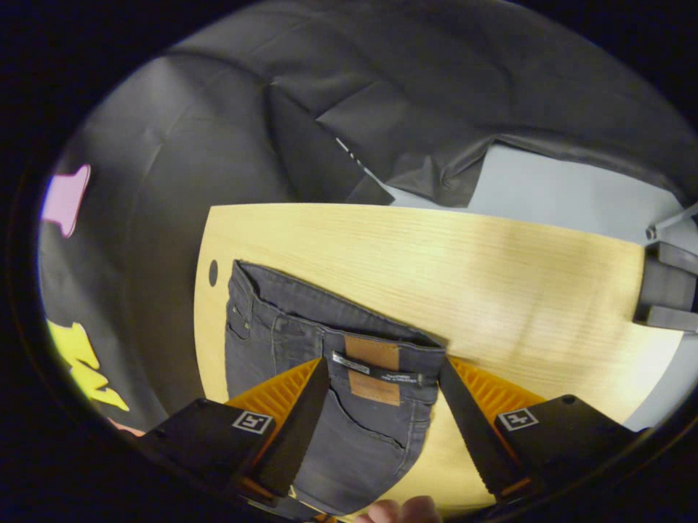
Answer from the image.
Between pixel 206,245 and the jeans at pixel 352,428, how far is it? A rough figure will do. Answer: Approximately 50cm.
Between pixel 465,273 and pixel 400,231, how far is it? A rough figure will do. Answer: Approximately 6cm.
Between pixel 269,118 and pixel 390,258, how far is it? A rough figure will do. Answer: Approximately 66cm.
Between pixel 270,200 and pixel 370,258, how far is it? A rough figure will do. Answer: Approximately 54cm.
